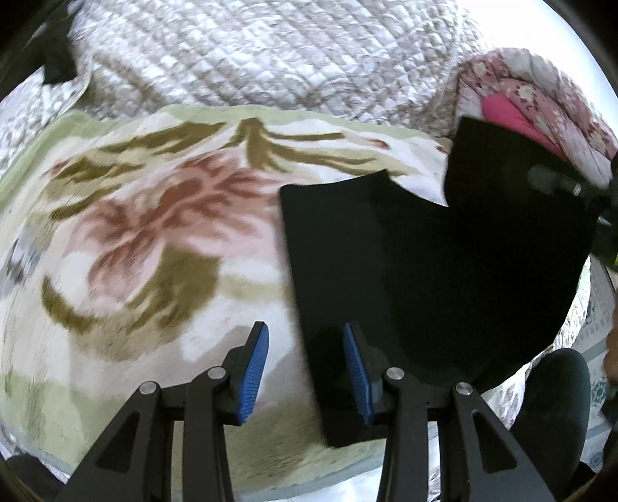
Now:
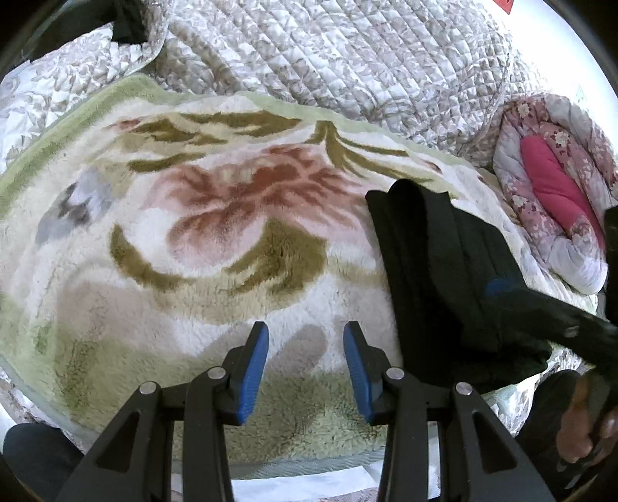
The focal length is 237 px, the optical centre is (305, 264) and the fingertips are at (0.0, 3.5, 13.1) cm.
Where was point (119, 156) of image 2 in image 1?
[46, 207]
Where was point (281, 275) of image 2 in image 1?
[169, 306]
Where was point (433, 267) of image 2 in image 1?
[350, 267]
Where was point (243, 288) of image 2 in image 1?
[138, 323]
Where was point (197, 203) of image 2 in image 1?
[112, 238]
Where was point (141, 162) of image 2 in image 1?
[61, 209]
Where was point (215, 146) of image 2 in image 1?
[131, 174]
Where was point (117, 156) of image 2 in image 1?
[44, 208]
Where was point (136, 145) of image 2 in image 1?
[58, 192]
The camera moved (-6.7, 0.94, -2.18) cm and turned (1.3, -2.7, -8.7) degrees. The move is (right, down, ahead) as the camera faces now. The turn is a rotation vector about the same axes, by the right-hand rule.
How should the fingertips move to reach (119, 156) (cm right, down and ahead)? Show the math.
Same point in image 1: (46, 207)
Lens distortion: too large to triangulate
Depth ≈ 15.3 cm
Right of the camera ≈ -17.4 cm
Down from the camera ≈ -10.1 cm
From the fingertips = (right, down, depth) − fingertips = (-17.4, -10.1, 15.3) − (0.0, 3.5, 13.1) = (-17.4, -13.6, 2.2) cm
Would the fingertips close on that exact spot? no
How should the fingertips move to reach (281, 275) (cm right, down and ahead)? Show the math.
Same point in image 1: (169, 306)
Lens distortion: too large to triangulate
Depth ≈ 15.7 cm
Right of the camera = (x − centre x) × depth ÷ focal length = (281 − 305) × 15.7 ÷ 237 = -1.6 cm
Down from the camera = (y − centre y) × depth ÷ focal length = (275 − 264) × 15.7 ÷ 237 = 0.7 cm
From the fingertips = (right, down, depth) − fingertips = (-1.6, 0.7, 15.7) − (0.0, 3.5, 13.1) = (-1.6, -2.8, 2.6) cm
Would the fingertips close on that exact spot? no
